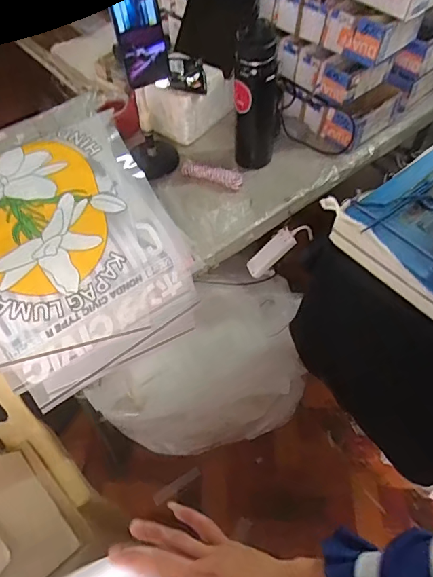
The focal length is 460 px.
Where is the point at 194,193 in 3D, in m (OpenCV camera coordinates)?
(-0.046, -0.198, 0.945)

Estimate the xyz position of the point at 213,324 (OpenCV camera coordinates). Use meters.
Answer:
(-0.007, 0.085, 1.085)

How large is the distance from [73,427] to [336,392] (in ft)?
2.832

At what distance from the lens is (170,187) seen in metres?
0.955

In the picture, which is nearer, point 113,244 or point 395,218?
point 395,218

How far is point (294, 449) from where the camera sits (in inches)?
54.66

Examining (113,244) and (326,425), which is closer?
(113,244)

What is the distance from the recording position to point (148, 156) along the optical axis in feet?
3.186

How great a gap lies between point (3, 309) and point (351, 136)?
749 mm

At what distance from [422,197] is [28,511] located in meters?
0.862

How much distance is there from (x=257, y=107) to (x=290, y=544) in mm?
1166

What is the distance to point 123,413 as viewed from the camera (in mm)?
1028

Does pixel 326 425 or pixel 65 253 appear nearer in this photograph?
pixel 65 253

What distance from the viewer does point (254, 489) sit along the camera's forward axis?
1.346 metres

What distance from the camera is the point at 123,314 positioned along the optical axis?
29.70 inches

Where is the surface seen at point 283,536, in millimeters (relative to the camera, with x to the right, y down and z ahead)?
(192, 711, 1305)

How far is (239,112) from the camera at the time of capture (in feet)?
2.822

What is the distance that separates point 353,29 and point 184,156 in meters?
0.406

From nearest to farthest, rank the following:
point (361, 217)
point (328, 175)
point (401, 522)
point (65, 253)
1. point (361, 217)
2. point (65, 253)
3. point (328, 175)
4. point (401, 522)

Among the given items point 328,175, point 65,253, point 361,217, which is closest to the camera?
point 361,217

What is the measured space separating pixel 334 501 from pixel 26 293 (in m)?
1.085

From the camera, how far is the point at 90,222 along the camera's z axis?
0.730 m

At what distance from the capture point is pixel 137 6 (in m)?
0.684
